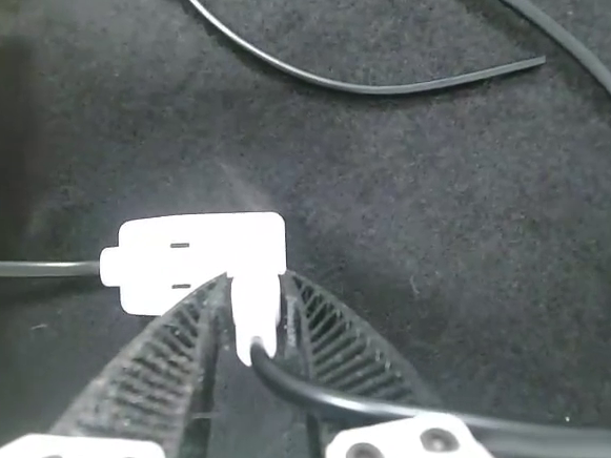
[request] Give the depth of the small white plug at pixel 257,315 relative to the camera. Report lengths in centimetres. Number only.
[reply] 11.8
[request] Are the camera and the flat white outlet block at pixel 201,255 separated by more than 30 centimetres?
[reply] no
[request] Need the closer of pixel 188,413 and pixel 558,334 to the camera.
[reply] pixel 188,413
[request] Find the distance between pixel 263,103 and the camera. Report lengths in centimetres. Number only.
[reply] 14.9
[request] How far into the scene is pixel 384,41, counting from the camera? Report lengths in centimetres. Number only.
[reply] 14.8
